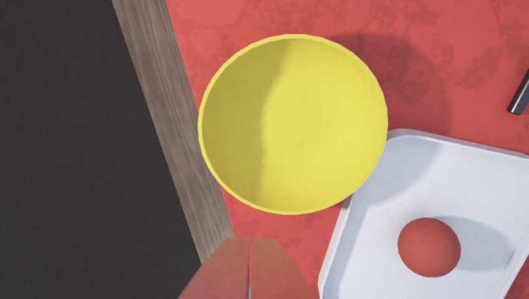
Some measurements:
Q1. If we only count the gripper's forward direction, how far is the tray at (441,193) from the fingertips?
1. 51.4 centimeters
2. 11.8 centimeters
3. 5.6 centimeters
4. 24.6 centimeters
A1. 4

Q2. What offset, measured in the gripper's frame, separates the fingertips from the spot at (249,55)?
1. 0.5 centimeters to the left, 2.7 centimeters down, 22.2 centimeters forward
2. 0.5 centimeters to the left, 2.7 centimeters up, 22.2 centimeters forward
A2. 2

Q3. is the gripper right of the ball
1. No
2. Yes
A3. 1

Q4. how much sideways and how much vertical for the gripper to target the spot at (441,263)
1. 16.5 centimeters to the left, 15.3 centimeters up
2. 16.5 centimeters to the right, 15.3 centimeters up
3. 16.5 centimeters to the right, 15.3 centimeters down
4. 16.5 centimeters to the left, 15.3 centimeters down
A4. 3

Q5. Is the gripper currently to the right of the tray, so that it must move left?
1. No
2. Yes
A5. 1

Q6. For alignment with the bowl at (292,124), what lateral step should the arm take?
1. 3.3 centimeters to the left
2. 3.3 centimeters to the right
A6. 2

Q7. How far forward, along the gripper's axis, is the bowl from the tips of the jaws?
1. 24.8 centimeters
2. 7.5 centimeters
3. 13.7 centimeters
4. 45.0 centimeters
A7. 1

